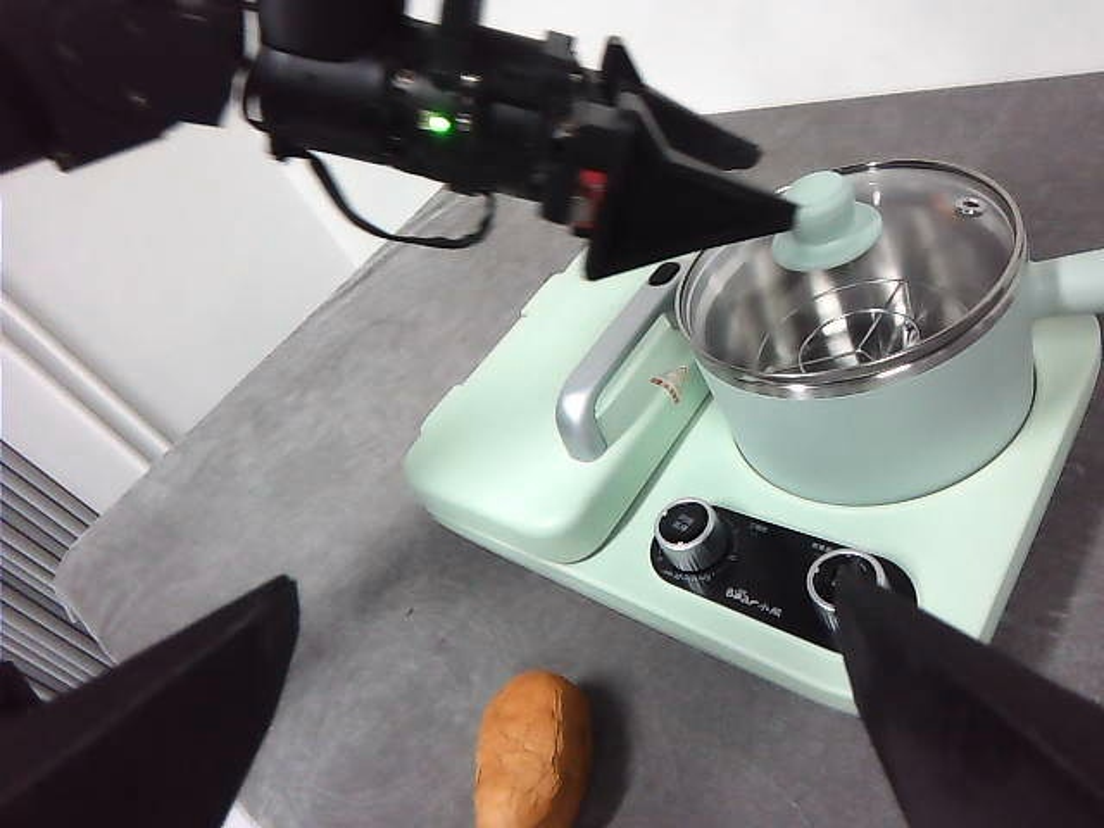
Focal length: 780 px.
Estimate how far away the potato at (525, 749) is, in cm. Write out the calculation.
True size ≈ 5.9 cm
Opposite edges: (475, 749), (590, 749)
Size in pixels = 590 − 475 = 115 px
Depth = focal length × true size ÷ size in pixels = 780 × 5.9 ÷ 115 = 40.0 cm
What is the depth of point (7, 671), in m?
0.335
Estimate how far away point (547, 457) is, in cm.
45.8
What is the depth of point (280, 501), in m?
0.716
